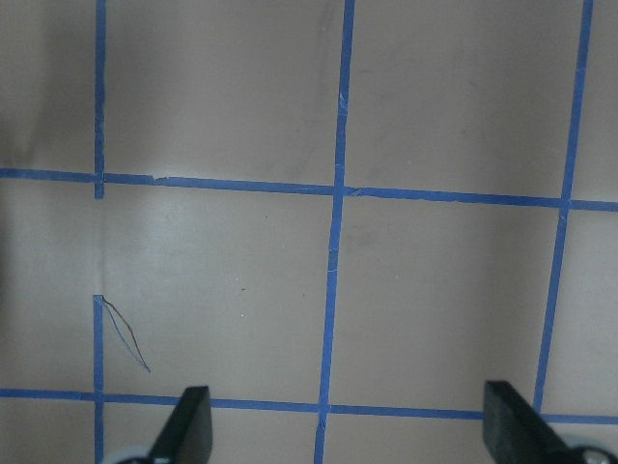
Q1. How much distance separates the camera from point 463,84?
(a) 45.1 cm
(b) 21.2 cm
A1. a

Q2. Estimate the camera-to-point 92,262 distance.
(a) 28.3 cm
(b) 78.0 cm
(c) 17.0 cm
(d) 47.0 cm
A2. d

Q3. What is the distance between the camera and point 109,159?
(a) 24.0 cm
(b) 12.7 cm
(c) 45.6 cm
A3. c

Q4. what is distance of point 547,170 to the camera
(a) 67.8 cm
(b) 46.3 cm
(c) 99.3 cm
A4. b

